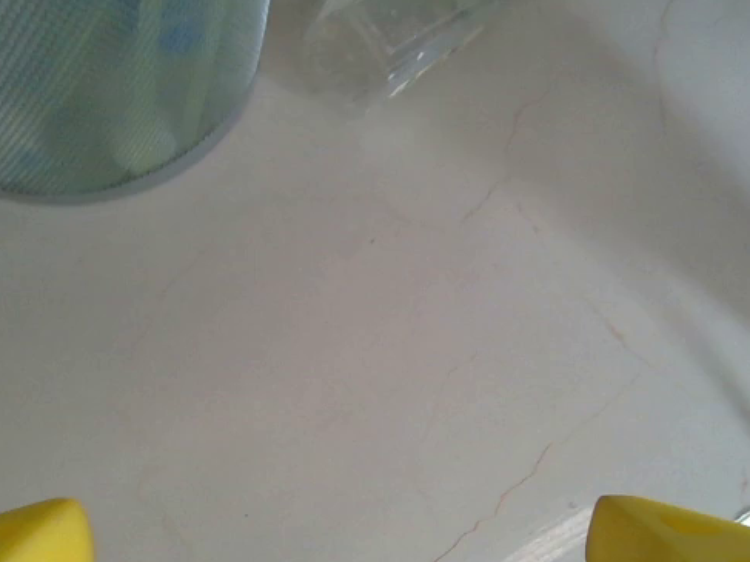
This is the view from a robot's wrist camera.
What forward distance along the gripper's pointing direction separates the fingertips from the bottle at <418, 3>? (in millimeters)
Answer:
355 millimeters forward.
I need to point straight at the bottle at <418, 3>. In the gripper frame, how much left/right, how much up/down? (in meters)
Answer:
It's 0.052 meters to the right and 0.078 meters up.
